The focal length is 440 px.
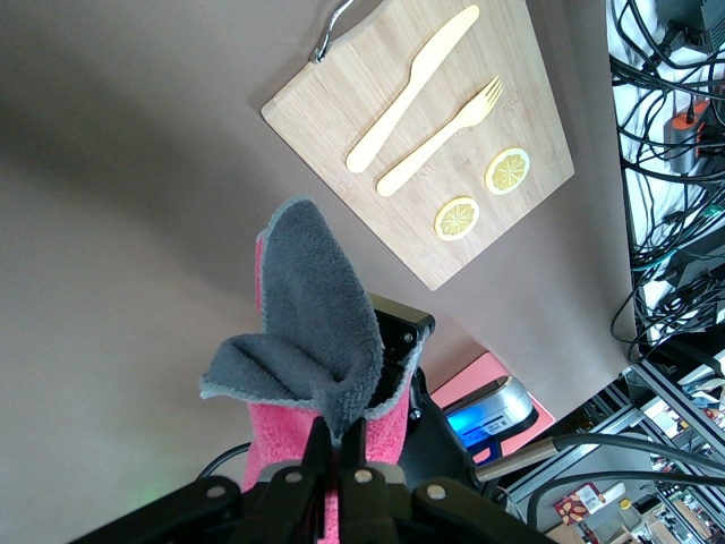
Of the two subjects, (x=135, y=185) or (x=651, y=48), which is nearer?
(x=135, y=185)

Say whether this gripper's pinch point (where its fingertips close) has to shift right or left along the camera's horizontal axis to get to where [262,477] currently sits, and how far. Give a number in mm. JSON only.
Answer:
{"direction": "left", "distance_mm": 19}

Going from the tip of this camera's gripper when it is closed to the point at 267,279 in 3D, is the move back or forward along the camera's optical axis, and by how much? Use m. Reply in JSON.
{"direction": "forward", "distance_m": 0.045}

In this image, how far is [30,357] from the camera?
1.395ft

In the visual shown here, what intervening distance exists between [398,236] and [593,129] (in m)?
0.28

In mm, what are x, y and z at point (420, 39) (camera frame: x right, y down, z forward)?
(48, -207, 379)

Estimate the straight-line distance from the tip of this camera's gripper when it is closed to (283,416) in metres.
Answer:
0.03

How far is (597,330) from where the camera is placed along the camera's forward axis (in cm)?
95.7

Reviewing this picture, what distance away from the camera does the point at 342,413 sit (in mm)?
153

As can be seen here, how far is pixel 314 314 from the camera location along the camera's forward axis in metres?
0.19

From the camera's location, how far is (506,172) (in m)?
0.52

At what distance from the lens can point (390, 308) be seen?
24.4 cm

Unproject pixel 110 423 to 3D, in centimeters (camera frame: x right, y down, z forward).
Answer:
(-31.0, 17.7, 52.8)

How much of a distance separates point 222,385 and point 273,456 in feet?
0.12

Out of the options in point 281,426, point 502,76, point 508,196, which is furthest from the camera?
point 508,196

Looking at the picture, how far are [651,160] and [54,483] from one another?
92.1 cm

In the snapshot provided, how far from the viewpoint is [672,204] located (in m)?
0.75

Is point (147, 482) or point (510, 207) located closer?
point (510, 207)

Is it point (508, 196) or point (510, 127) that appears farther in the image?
point (508, 196)

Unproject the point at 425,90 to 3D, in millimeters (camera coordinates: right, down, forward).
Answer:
(56, -175, 410)

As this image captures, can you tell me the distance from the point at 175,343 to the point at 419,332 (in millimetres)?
364

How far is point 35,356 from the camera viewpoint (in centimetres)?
42.7

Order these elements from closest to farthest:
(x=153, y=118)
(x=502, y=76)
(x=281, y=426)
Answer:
(x=281, y=426)
(x=153, y=118)
(x=502, y=76)

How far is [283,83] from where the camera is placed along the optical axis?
362 mm

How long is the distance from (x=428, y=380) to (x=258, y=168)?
52.3 cm

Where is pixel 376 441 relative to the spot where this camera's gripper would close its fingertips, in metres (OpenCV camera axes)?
(0.014, 0.001, 0.004)

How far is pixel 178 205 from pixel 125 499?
50.0 centimetres
